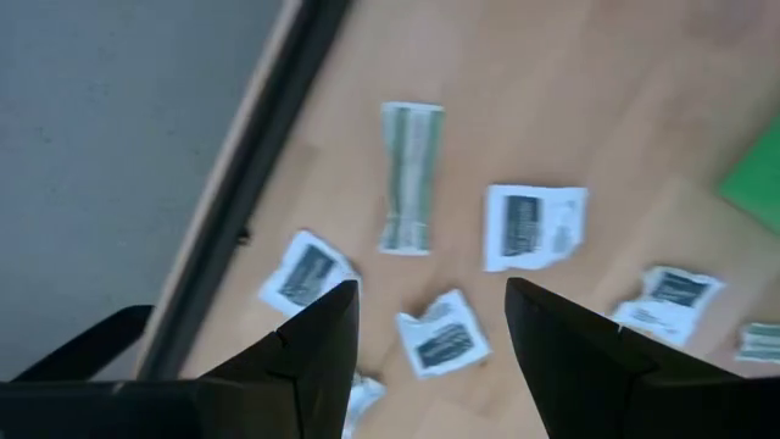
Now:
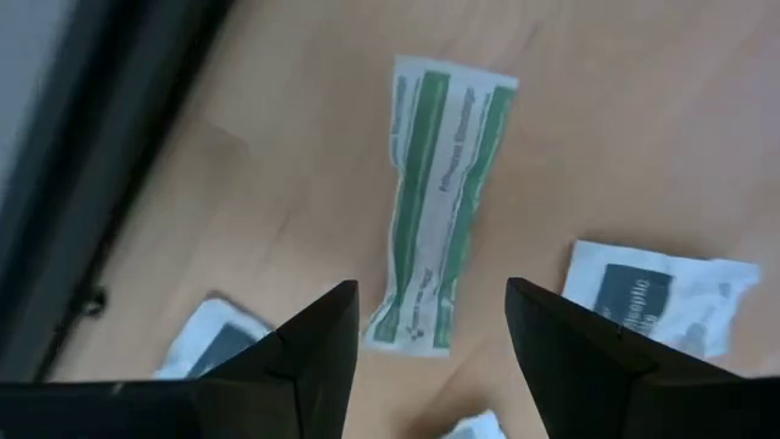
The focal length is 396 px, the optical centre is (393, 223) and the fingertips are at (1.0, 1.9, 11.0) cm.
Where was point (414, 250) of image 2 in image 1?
[402, 196]
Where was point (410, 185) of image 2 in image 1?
[396, 163]
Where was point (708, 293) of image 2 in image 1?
[563, 206]
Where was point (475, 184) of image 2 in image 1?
[429, 160]
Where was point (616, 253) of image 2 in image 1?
[509, 189]
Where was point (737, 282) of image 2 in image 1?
[578, 199]
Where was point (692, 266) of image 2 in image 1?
[551, 192]
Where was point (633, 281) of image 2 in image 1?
[521, 203]
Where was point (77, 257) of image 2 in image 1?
[240, 213]
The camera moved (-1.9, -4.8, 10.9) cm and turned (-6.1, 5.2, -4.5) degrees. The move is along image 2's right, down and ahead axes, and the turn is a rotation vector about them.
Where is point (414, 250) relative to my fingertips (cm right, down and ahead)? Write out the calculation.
Match in image 1: (402, 196)
Lens distortion: small
Without the rotation = (402, 196) rotated by (6.1, -5.2, 4.5) degrees = (370, 152)
Disparity in y = 152 - 250 = -98 px
Pixels from centre = 152 - 223 = -71 px
Depth = (focal length × move down - pixels from centre × move ahead) / disparity = (396 × (-4.8) - (-71) × 10.9) / (-98) = (-1900.8 - (-773.9)) / (-98) = -1126.9 / (-98) = 11.5 cm
Right of the camera = (x - centre x) × depth / focal length = (414 - 393) × 11.5 / 396 = 0.6 cm
Down from the camera = (y - centre y) × depth / focal length = (250 - 223) × 11.5 / 396 = 0.8 cm
Offset = (right, down, depth) - fingertips = (0.6, 0.8, 11.5) - (1.0, 1.9, 11.0) = (-0.4, -1.1, 0.5) cm
Is that point where the fingertips would close? maybe
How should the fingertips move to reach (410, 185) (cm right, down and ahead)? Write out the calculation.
Match in image 1: (396, 163)
Lens distortion: small
Without the rotation = (396, 163) rotated by (6.1, -5.2, 4.5) degrees = (366, 118)
Disparity in y = 118 - 185 = -67 px
Pixels from centre = 118 - 223 = -105 px
Depth = (focal length × move down - pixels from centre × move ahead) / disparity = (396 × (-4.8) - (-105) × 10.9) / (-67) = (-1900.8 - (-1144.5)) / (-67) = -756.3 / (-67) = 11.3 cm
Right of the camera = (x - centre x) × depth / focal length = (410 - 393) × 11.3 / 396 = 0.5 cm
Down from the camera = (y - centre y) × depth / focal length = (185 - 223) × 11.3 / 396 = -1.1 cm
Offset = (right, down, depth) - fingertips = (0.5, -1.1, 11.3) - (1.0, 1.9, 11.0) = (-0.5, -3.0, 0.3) cm
Is that point where the fingertips would close? no
